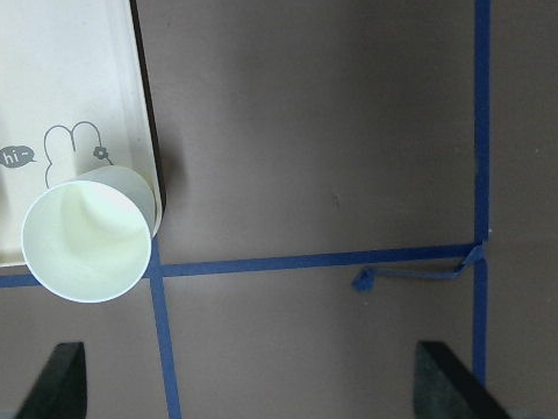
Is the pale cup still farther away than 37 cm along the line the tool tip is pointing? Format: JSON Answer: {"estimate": false}
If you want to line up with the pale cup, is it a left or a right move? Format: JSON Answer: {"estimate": "left"}
